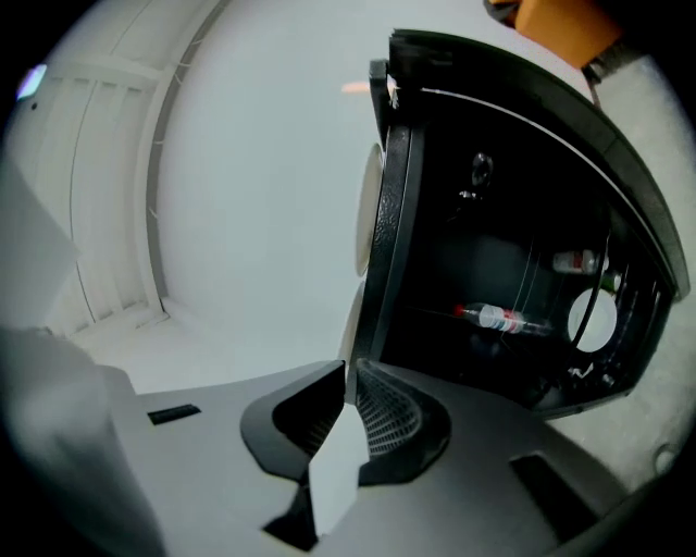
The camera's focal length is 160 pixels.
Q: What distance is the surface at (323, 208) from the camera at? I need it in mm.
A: 507 mm.
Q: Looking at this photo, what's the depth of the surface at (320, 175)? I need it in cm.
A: 48.0 cm.
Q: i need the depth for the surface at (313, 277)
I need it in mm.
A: 582 mm.
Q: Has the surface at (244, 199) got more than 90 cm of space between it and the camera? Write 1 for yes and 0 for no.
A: 0
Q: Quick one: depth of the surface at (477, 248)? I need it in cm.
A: 38.6 cm.
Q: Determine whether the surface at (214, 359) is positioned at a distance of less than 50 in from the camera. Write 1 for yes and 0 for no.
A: 1
